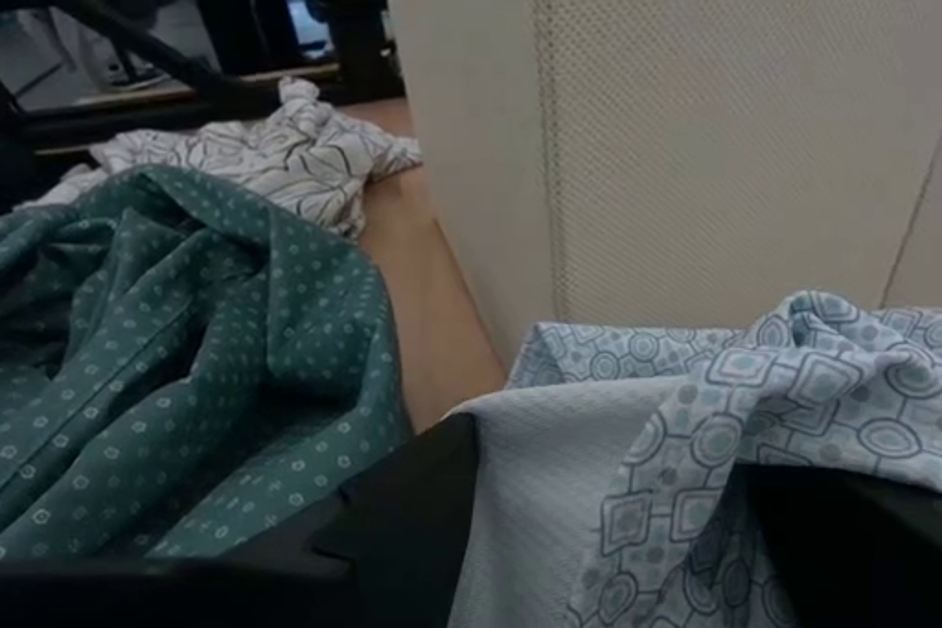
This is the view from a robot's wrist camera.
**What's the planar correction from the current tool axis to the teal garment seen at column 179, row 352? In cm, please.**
Left: 14.4 cm, then down: 2.4 cm

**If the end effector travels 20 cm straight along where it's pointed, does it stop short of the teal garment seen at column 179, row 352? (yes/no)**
No

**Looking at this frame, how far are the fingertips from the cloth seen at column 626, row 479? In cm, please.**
Approximately 3.1 cm

